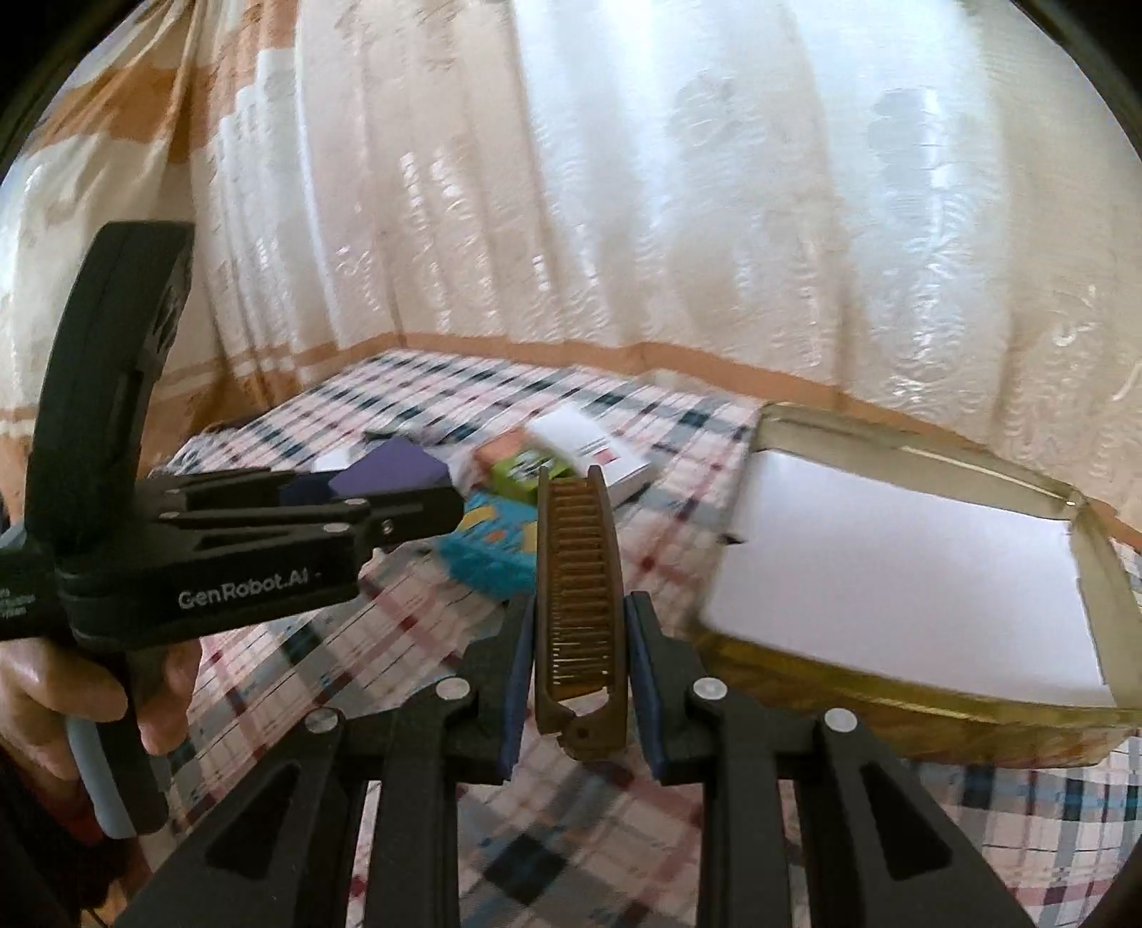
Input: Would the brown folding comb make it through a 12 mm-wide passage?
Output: no
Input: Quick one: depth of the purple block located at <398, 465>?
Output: 164 mm
